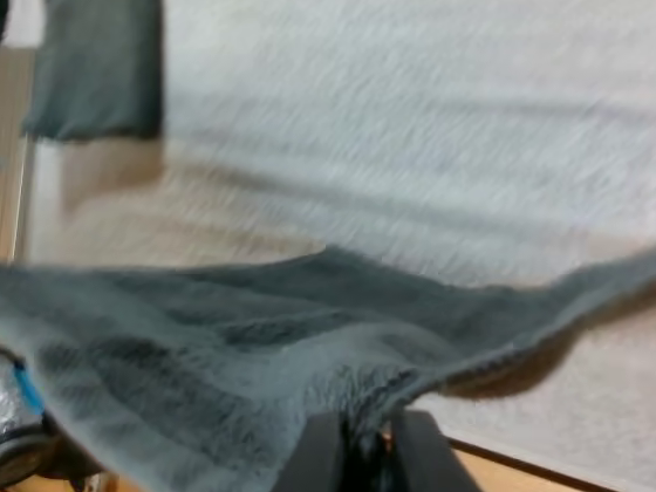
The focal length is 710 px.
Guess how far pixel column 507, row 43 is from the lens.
43.0 cm.

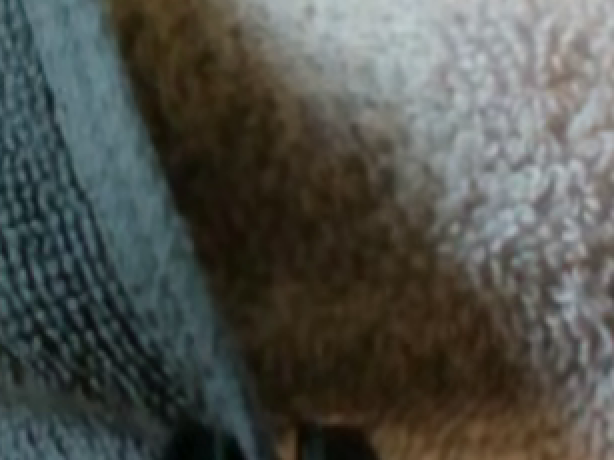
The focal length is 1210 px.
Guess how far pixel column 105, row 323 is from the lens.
13.5 cm.

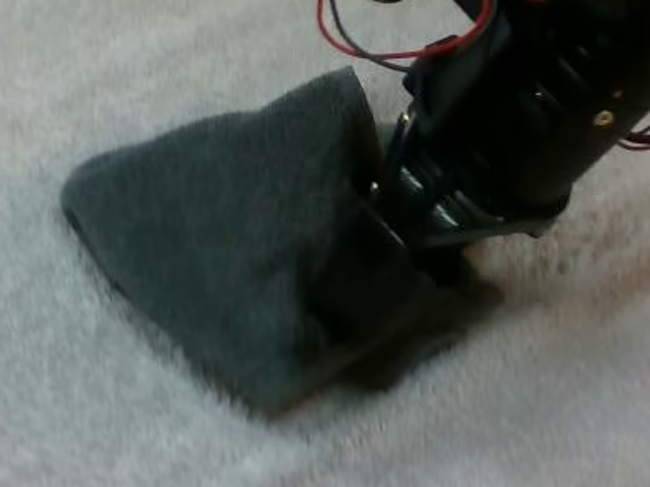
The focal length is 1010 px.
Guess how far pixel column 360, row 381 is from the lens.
41.4 cm.

